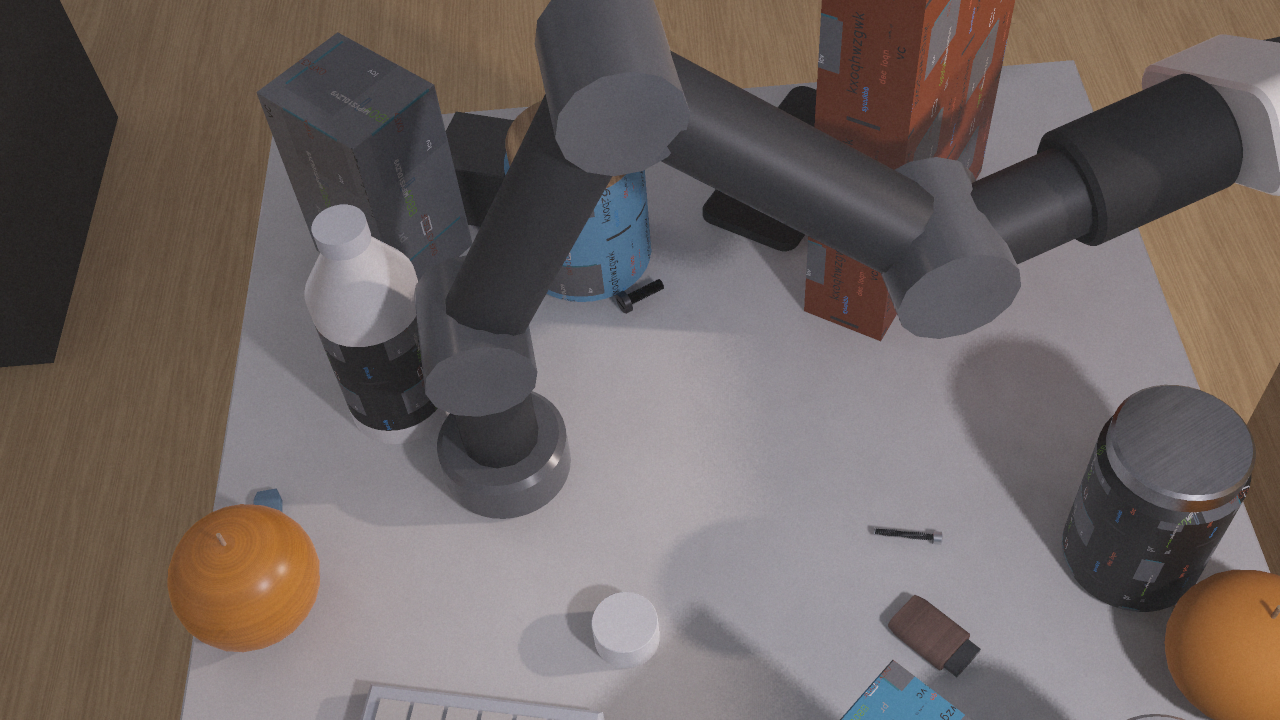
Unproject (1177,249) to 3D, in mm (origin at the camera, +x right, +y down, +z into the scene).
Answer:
(715, -147, 1779)

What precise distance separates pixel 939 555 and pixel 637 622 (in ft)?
0.596

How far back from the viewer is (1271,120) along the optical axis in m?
0.605

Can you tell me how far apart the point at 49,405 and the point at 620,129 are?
1392 mm

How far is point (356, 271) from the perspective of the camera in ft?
2.427

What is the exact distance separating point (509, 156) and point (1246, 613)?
488mm

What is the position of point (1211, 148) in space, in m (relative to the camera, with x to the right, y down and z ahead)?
(0.269, -0.099, 0.628)

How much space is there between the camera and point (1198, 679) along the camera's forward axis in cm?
67.0

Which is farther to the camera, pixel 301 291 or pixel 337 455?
pixel 301 291

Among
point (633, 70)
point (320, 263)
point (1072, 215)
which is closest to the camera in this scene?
point (633, 70)

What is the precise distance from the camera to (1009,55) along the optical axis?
6.657 ft

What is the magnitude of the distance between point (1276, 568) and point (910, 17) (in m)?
1.011

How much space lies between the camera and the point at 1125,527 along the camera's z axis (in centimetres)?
68.5

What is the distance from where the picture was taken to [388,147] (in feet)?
2.691

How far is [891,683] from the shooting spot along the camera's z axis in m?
0.595

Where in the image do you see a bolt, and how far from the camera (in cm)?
(637, 295), 89.4 cm

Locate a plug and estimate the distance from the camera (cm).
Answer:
[933, 636], 73.4 cm

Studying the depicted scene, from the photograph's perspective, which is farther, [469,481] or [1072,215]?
[469,481]

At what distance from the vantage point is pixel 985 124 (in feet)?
2.967
